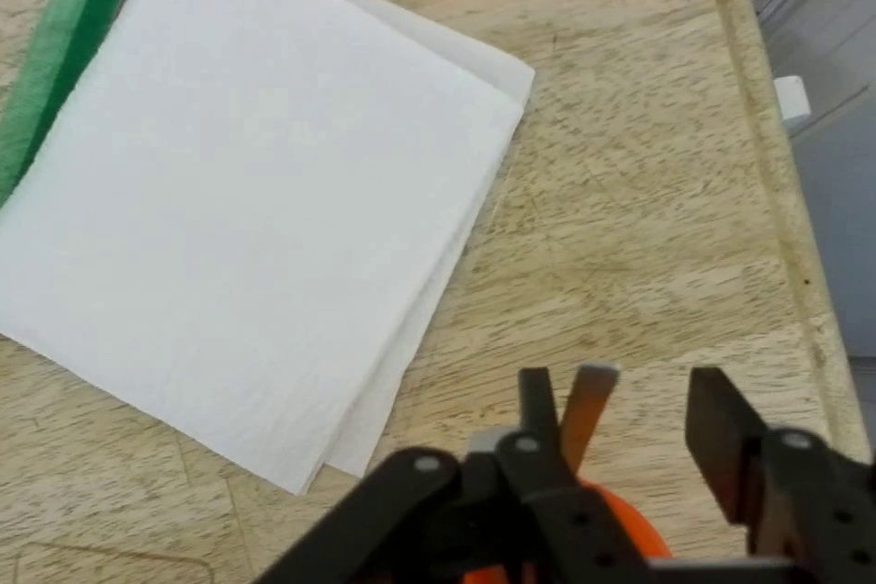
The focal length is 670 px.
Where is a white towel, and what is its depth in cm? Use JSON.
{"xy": [255, 230], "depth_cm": 24.3}
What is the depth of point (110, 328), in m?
0.24
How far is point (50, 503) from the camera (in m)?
0.25
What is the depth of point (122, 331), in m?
0.24
